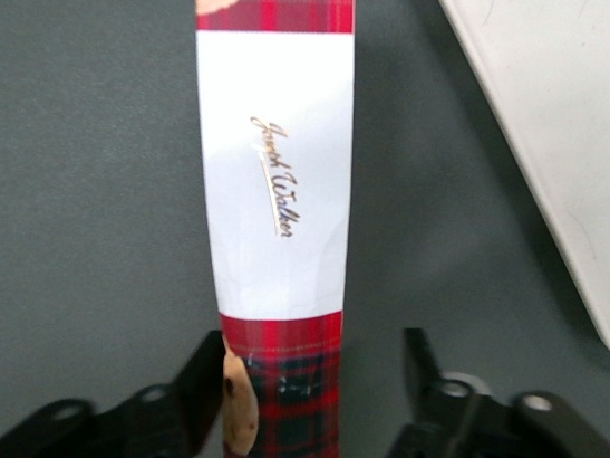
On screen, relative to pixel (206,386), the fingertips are higher.
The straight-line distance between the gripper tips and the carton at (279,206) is 7 centimeters.
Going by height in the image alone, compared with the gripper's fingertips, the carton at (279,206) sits higher.
